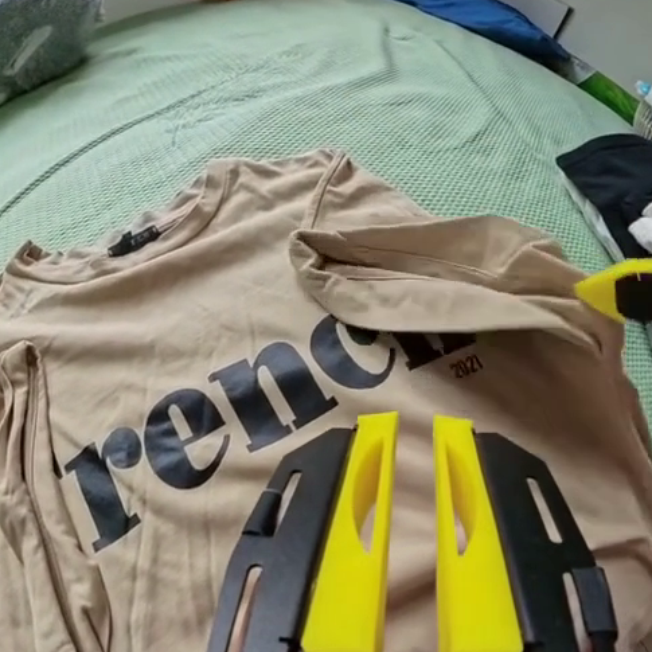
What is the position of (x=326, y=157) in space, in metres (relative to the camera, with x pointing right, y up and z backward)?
(-0.006, 0.176, -0.392)

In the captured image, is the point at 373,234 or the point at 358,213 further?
the point at 358,213

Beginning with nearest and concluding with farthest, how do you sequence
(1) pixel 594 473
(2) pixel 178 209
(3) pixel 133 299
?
(1) pixel 594 473
(3) pixel 133 299
(2) pixel 178 209

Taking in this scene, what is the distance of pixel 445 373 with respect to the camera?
0.26 m

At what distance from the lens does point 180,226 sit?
33.2cm

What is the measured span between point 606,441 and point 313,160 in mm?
379

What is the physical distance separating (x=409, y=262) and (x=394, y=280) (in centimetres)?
2.9

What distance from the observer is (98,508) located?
0.21 meters

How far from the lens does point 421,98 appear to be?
528 millimetres

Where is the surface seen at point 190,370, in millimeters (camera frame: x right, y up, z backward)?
(-96, -27, -264)

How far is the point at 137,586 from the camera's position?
0.19m

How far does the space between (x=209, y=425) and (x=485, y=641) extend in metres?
0.22

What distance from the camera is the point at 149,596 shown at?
184 millimetres

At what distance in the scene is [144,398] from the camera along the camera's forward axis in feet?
0.83

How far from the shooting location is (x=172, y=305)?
29.3 centimetres

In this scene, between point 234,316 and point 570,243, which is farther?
point 570,243

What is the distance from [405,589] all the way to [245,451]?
0.434 ft

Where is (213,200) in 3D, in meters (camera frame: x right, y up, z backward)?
(-0.106, 0.118, -0.350)

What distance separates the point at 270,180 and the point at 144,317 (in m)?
0.18

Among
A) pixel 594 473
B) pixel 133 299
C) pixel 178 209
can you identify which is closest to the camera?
pixel 594 473

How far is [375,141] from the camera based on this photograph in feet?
1.43

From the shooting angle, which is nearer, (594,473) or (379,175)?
(594,473)

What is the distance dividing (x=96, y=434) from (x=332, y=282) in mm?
200
